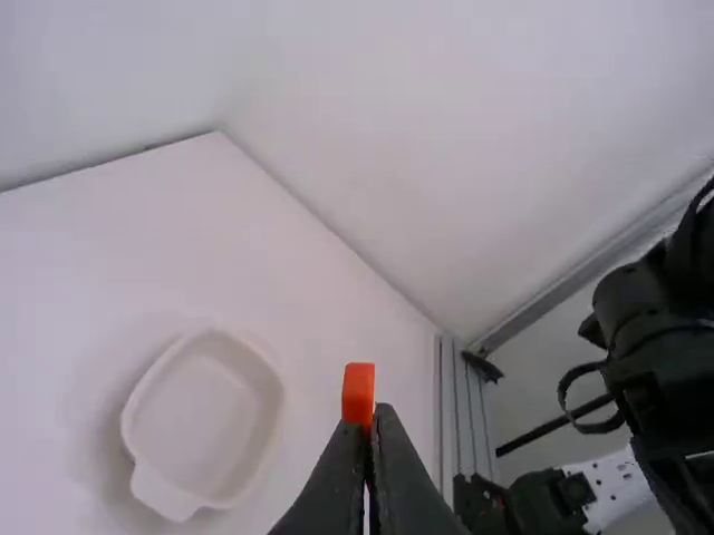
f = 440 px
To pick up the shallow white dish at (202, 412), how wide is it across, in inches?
The span of the shallow white dish at (202, 412) from edge to edge is 5.8 inches.
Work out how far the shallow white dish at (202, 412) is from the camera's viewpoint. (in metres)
In camera coordinates, the shallow white dish at (202, 412) has a depth of 0.465 metres.
